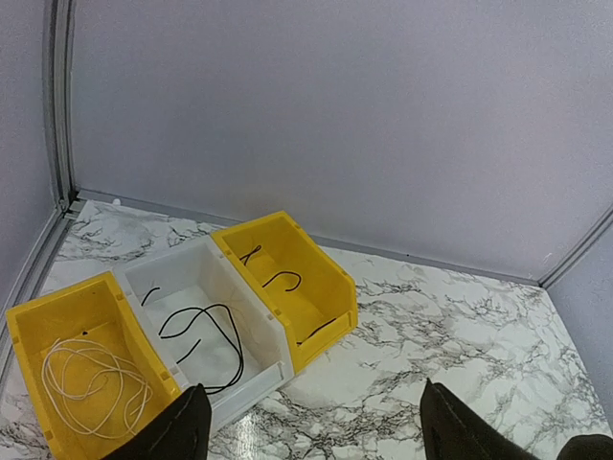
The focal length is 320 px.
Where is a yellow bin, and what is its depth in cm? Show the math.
Pixel: (309, 292)
Endpoints: (258, 220), (334, 342)
Size in pixels = √((334 − 258)² + (342 − 220)²) = 144 px
Real size ≈ 17.9 cm
Distance from the camera = focal length × real size / size in pixels = 320 × 17.9 / 144 = 39.8 cm
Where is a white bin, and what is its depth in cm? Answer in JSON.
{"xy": [192, 273], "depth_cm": 37.2}
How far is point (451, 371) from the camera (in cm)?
44.4
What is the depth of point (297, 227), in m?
0.428
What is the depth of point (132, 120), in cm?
38.2
